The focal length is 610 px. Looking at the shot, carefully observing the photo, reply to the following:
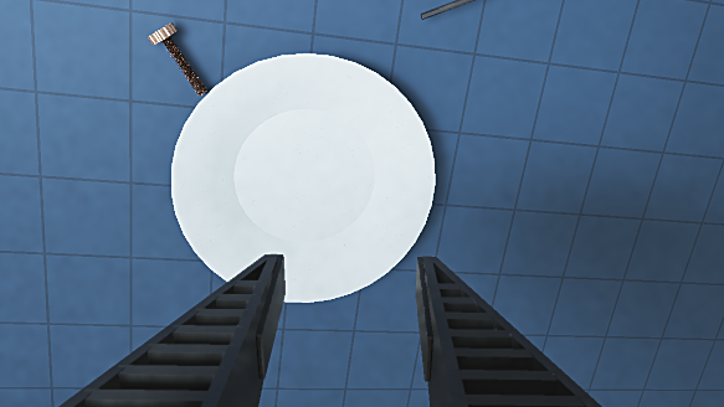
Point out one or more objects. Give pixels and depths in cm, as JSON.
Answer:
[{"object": "plate", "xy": [304, 174], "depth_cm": 34.3}, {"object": "bolt", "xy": [178, 56], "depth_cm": 30.5}]

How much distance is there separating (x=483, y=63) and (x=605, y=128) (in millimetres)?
89

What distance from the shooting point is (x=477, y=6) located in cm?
32.8

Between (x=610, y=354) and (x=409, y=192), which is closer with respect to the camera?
(x=409, y=192)

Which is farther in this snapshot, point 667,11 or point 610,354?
point 610,354

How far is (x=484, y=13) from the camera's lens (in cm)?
33.0

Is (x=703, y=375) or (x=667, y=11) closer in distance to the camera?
(x=667, y=11)

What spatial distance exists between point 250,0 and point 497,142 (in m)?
0.159

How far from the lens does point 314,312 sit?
38.0cm

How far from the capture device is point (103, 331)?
14.28 inches

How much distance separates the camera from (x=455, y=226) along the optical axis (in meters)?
0.374

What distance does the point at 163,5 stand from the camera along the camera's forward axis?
304 millimetres

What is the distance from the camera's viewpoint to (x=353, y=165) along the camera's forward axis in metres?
0.345

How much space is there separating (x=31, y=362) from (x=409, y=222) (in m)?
0.237

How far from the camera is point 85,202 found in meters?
0.334

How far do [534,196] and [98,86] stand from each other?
0.255m

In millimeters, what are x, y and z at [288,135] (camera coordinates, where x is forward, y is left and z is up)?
(334, 40, 37)

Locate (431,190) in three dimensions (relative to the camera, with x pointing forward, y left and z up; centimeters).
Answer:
(34.1, -3.9, 0.7)
